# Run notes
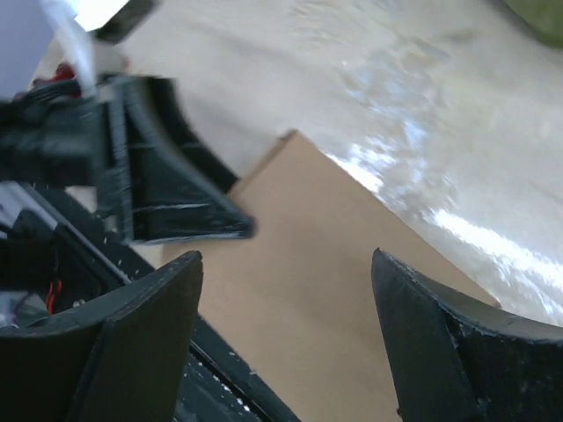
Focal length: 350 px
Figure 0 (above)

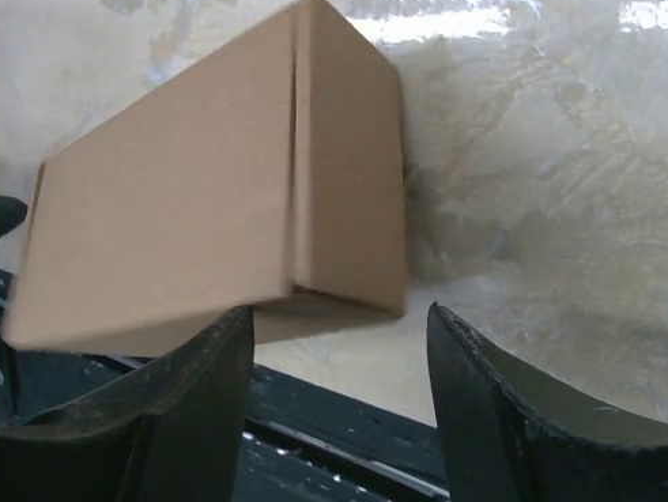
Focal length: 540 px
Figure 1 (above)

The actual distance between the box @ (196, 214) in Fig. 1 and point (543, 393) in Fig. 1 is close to 11.6 centimetres.
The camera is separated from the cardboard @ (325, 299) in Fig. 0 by 22.8 centimetres.
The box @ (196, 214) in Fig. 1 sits 16.4 centimetres from the camera.
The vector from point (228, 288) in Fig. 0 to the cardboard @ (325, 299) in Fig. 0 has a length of 6.9 centimetres.
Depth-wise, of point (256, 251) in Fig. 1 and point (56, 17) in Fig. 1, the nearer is point (256, 251) in Fig. 1.
